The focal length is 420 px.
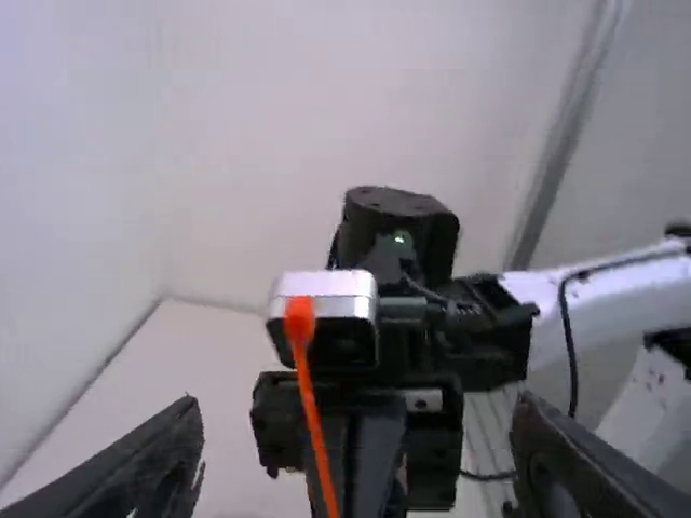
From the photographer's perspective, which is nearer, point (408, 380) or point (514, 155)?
point (408, 380)

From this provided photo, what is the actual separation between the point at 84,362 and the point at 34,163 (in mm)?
355

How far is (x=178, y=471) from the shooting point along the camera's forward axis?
0.071 meters

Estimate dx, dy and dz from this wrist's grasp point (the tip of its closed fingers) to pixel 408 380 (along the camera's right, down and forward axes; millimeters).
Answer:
(25, 21, 103)

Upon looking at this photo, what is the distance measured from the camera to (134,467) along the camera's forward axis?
65mm

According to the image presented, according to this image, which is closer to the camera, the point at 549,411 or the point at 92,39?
the point at 549,411

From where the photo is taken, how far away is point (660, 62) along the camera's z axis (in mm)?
730

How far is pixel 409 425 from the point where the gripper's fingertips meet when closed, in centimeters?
12.0

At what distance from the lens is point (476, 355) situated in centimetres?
26.8

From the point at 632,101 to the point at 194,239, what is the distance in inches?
36.17

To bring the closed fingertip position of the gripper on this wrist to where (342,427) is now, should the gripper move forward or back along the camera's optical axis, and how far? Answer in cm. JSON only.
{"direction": "forward", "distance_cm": 8.1}

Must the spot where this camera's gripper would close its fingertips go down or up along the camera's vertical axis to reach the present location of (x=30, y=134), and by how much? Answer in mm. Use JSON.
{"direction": "up", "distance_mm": 194}

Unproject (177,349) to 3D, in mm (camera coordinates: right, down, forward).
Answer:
(-360, 175, 852)

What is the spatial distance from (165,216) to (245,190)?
19.3cm

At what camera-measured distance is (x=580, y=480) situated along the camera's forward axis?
59 mm

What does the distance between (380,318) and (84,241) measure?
66.9 centimetres

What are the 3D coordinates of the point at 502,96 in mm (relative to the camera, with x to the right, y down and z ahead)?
(284, -321, 806)

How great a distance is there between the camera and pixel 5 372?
54.3 centimetres

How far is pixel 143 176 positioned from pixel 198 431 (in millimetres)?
850

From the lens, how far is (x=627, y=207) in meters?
0.837

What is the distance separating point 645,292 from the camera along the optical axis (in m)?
0.313

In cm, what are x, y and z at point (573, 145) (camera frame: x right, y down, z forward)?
(41.8, -22.6, 80.0)

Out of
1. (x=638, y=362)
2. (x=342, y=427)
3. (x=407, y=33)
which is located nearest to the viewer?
(x=342, y=427)

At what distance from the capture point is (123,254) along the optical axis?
78.8 centimetres

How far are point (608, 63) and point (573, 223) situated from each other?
0.990 feet

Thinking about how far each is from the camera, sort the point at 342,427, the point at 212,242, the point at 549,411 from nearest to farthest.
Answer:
the point at 549,411
the point at 342,427
the point at 212,242

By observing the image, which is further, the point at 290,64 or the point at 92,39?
the point at 290,64
